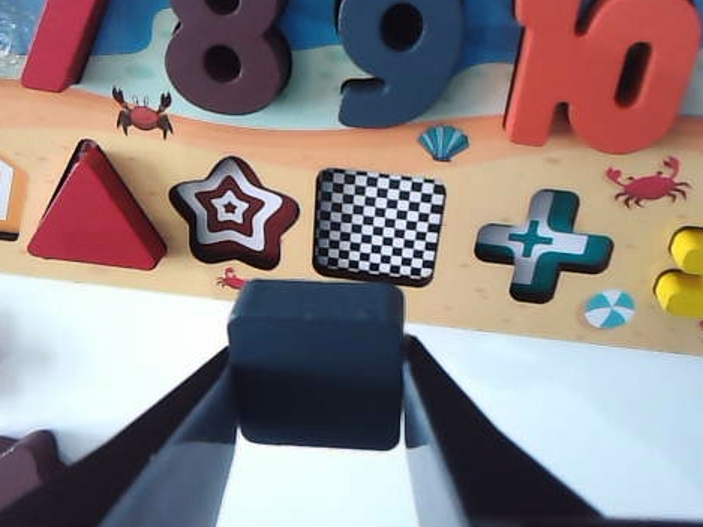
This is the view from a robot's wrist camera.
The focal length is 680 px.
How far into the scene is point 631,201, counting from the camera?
169mm.
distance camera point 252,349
119mm.
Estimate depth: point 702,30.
145mm.
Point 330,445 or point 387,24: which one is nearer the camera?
Point 330,445.
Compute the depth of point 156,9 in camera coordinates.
154mm.
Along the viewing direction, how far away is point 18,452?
206mm.
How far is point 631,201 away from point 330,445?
98mm.
